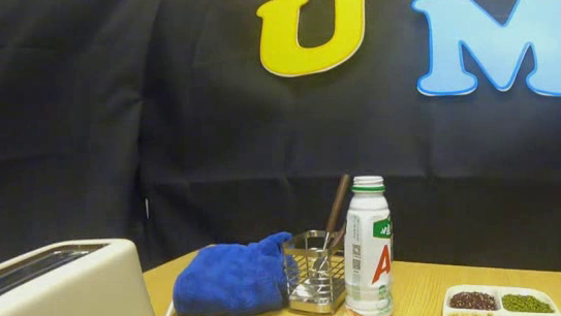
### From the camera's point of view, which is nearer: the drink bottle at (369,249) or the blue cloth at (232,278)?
the drink bottle

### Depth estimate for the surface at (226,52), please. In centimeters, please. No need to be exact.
91 centimeters

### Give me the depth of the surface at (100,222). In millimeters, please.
917 millimeters

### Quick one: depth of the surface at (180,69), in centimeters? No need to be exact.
99 centimeters

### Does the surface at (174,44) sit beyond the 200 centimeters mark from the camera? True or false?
false

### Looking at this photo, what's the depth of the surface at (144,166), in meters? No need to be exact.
1.04 meters

